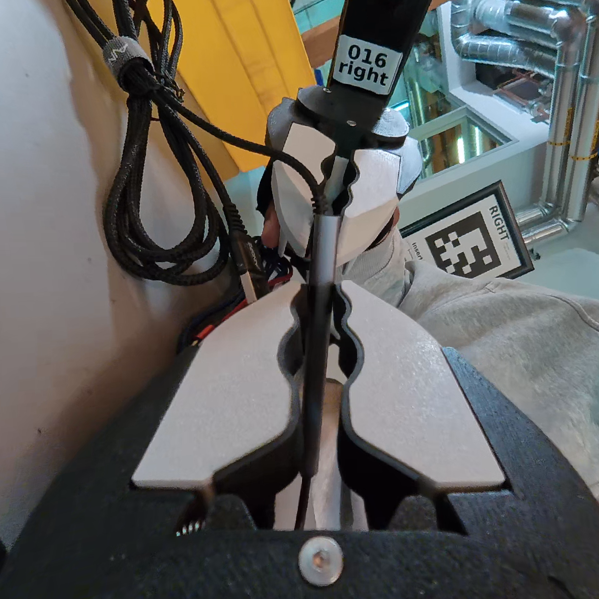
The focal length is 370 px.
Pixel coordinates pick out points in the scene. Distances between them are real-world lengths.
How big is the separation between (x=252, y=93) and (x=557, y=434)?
38.0cm

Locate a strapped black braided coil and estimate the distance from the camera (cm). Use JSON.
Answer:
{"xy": [144, 155], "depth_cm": 15.9}

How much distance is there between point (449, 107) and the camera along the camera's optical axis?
439.1 centimetres

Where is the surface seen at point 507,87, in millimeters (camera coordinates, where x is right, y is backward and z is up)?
(2086, -3530, 2091)

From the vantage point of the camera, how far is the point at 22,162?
118mm

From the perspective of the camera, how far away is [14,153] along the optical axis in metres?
0.117

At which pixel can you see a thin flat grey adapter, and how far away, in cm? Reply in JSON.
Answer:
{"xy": [325, 245], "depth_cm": 12.5}

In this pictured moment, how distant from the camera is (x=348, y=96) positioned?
24.0 centimetres

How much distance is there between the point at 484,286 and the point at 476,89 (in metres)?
4.451

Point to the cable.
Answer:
(249, 145)

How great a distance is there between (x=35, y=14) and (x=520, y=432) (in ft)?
0.711

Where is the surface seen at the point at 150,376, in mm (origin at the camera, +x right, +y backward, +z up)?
(-50, -132, -27)

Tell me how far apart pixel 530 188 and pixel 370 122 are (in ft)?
11.972

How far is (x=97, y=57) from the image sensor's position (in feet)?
0.629

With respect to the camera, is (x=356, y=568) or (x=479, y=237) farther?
(x=479, y=237)

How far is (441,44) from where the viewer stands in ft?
12.339

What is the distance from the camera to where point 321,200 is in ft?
0.506

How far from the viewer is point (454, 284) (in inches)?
16.99

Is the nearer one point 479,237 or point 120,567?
point 120,567
